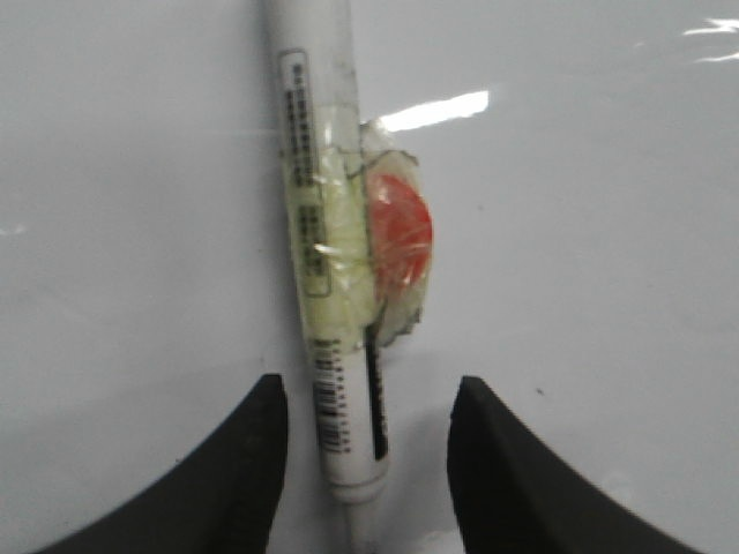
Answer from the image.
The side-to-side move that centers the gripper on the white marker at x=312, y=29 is 10 mm to the left.
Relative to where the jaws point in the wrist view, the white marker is 73 mm up.
